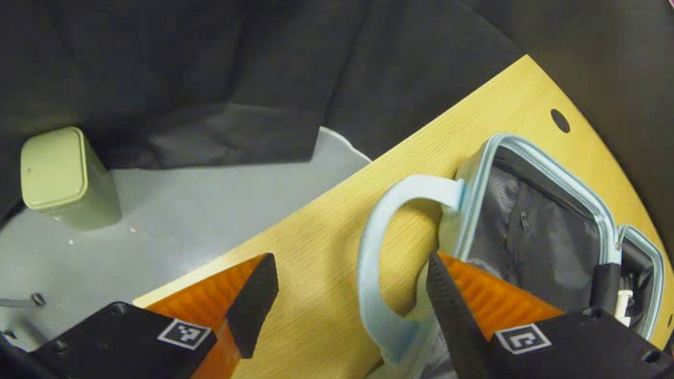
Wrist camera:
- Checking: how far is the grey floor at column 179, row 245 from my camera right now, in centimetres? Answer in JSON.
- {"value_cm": 80.0}
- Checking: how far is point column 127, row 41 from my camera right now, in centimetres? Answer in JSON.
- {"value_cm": 35.9}
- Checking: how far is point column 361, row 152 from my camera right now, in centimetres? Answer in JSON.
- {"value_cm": 110.1}
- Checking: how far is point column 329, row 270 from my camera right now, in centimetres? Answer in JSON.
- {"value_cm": 21.1}
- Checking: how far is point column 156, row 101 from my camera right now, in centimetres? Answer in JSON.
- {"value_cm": 54.7}
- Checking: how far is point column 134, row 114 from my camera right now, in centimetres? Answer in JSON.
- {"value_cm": 55.2}
